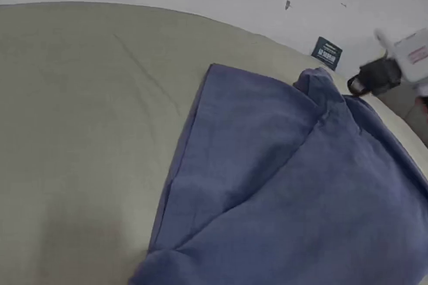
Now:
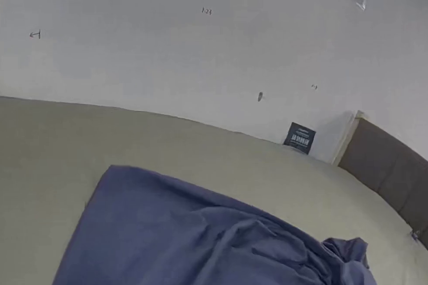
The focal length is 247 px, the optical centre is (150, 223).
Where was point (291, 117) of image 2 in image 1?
[318, 31]
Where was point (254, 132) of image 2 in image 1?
[279, 41]
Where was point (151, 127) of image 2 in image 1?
[174, 21]
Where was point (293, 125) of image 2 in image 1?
[320, 39]
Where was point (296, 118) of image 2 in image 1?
[324, 33]
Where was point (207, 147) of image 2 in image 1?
[237, 41]
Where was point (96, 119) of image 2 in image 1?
[112, 13]
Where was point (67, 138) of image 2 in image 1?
[84, 24]
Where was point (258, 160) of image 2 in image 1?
[290, 61]
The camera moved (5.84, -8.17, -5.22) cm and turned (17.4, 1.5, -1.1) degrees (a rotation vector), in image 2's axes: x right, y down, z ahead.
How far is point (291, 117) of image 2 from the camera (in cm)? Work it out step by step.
Match in image 1: (318, 31)
Lens distortion: too large to triangulate
Depth ~ 100.1 cm
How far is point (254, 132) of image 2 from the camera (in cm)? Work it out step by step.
Match in image 1: (279, 41)
Lens distortion: too large to triangulate
Depth ~ 105.0 cm
